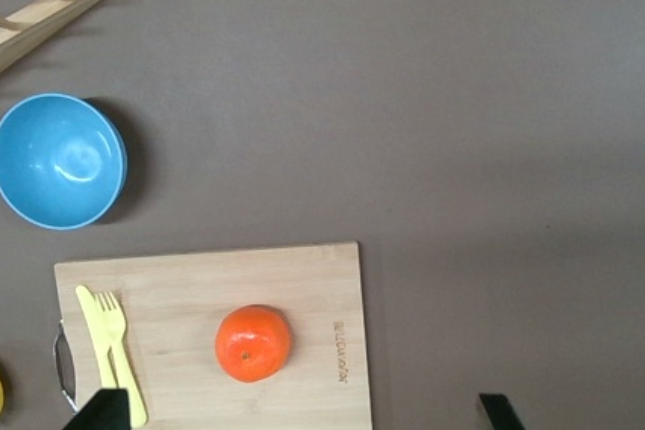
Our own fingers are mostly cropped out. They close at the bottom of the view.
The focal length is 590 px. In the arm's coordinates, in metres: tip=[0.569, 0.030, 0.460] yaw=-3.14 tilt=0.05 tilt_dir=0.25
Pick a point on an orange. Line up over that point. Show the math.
Orange: at (253, 338)
Going straight down, the gripper lands at: (351, 220)
Gap right in the image ≈ -0.095 m
Gap up in the image ≈ -0.107 m
Image right, in the arm's axes = (cos(yaw), sin(yaw)) = (cos(-3.14), sin(-3.14)) = (-1.000, -0.002)
Image up, in the arm's axes = (-sin(yaw), cos(yaw)) = (0.002, -1.000)
Move = gap right × image right + gap up × image up = -0.095 × (-1.000, -0.002) + (-0.107) × (0.002, -1.000) = (0.095, 0.107) m
Goal = tip + move = (0.569, 0.030) + (0.095, 0.107) = (0.664, 0.137) m
Distance to move = √(0.095² + 0.107²) = 0.143 m
Already lined up (within 0.02 m)? 0.143 ≥ 0.02, so no
